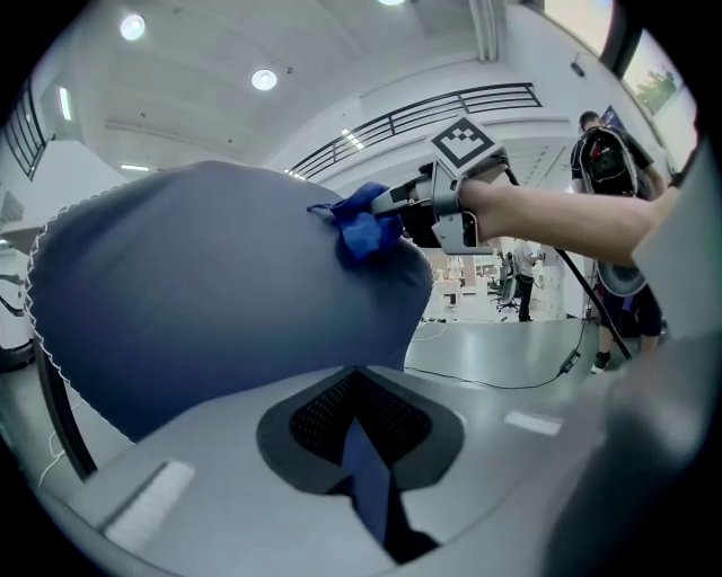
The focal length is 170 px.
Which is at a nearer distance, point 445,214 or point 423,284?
point 445,214

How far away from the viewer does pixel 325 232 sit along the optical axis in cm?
23.4

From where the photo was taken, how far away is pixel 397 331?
0.255m

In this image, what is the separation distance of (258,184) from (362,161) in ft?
9.737

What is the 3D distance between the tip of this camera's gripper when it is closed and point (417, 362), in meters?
1.276

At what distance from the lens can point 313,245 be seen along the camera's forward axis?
0.698 ft

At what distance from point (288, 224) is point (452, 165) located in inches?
8.25

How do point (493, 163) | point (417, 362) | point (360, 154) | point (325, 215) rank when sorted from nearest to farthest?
1. point (493, 163)
2. point (325, 215)
3. point (417, 362)
4. point (360, 154)

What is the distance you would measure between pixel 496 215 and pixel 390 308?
187mm

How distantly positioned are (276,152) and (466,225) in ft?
21.019

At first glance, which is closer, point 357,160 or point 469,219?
point 469,219

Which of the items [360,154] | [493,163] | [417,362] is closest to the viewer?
[493,163]

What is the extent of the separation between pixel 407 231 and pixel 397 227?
0.025 m

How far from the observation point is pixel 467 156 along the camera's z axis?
0.142 m

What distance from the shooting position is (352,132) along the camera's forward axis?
2.648 metres

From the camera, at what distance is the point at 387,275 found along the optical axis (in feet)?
0.864

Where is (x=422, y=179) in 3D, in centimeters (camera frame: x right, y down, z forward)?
(8.1, -13.6, 18.6)

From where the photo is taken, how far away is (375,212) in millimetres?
242

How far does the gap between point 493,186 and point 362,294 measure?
21.7cm

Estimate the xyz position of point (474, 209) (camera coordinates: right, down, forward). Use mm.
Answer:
(140, -94, 170)

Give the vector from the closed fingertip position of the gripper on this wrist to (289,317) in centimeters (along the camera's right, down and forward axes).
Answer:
(-7.6, -2.4, 5.1)

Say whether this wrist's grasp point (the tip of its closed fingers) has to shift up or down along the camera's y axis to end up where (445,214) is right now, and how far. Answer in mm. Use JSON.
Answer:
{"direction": "up", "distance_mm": 142}

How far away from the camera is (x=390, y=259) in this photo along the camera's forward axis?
275 millimetres

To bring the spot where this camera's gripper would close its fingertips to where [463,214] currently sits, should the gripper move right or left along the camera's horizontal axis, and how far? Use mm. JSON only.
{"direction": "right", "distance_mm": 118}

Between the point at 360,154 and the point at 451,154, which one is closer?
the point at 451,154

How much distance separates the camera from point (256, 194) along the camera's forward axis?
18.4 centimetres

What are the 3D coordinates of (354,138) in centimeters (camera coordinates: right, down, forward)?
(-5.9, -293.0, 269.9)
